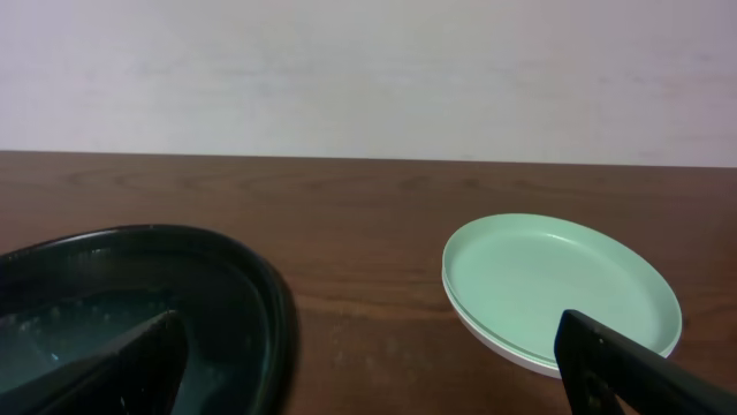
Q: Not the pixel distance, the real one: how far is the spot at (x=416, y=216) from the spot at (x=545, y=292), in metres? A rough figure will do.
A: Looks like 0.18 m.
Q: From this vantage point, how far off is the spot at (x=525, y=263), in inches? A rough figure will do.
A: 14 in from the camera.
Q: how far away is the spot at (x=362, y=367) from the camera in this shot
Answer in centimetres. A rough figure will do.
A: About 28 cm.
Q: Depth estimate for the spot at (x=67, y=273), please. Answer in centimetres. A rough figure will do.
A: 37 cm or so.
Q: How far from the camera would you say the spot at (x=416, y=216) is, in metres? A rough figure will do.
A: I'd say 0.47 m.
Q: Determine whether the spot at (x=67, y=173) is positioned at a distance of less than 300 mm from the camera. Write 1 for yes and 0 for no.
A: 0
